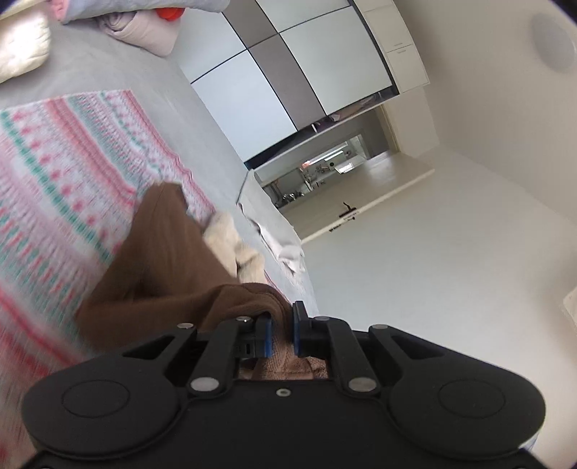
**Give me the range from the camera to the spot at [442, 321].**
142.1 cm

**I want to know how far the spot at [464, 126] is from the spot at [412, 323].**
208.7 cm

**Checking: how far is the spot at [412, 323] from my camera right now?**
153.6 cm

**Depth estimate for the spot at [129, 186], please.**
41.4 cm

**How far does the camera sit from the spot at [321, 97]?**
201.3 cm

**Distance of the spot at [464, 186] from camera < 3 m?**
yes

